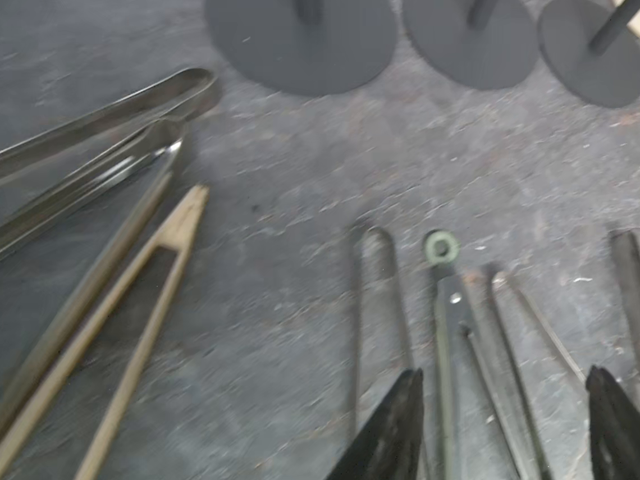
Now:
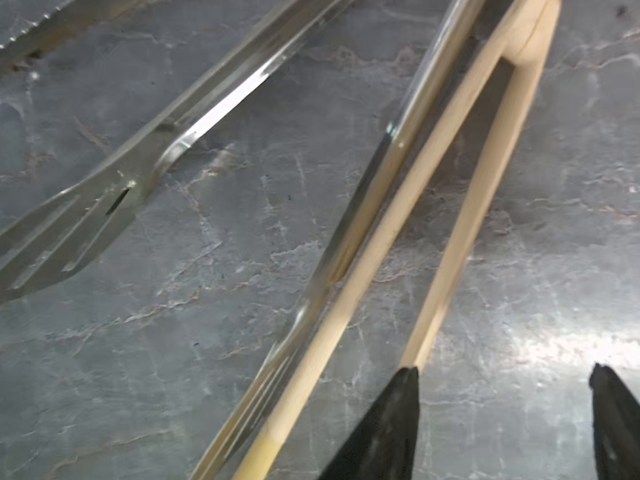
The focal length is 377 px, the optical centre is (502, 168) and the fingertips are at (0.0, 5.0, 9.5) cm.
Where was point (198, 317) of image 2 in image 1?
out of view
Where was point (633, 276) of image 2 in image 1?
[287, 365]
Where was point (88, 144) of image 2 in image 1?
out of view
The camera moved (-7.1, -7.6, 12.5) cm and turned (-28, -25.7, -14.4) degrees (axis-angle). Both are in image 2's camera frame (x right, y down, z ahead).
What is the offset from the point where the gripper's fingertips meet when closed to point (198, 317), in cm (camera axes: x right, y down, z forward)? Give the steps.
Same point in image 1: out of view, so can't triangulate
Depth ~ 15.5 cm
Right of the camera ~ -12.5 cm
Down from the camera ~ 5.7 cm
From the fingertips = (right, down, depth) - fingertips = (-12.5, 5.7, 15.5) - (0.0, 5.0, 9.5) = (-12.5, 0.7, 6.0) cm
Between the fingers? no
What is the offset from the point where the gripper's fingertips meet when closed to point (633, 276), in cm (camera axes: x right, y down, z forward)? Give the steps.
Same point in image 1: (287, 365)
Lens distortion: small
With the camera's turn undone = (287, 365) rotated by (28, 25.7, 14.4) degrees = (474, 126)
Disparity in x = 474 - 633 = -159 px
Pixels from centre = 474 - 502 = -28 px
Depth = (focal length * move right - pixels from centre * move ahead) / disparity = (377 * (-7.1) - (-28) * 12.5) / (-159) = (-2676.7 - (-350)) / (-159) = -2326.7 / (-159) = 14.6 cm
Right of the camera ~ 5.1 cm
Down from the camera ~ 3.9 cm
From the fingertips = (right, down, depth) - fingertips = (5.1, 3.9, 14.6) - (0.0, 5.0, 9.5) = (5.1, -1.1, 5.1) cm
Between the fingers? no
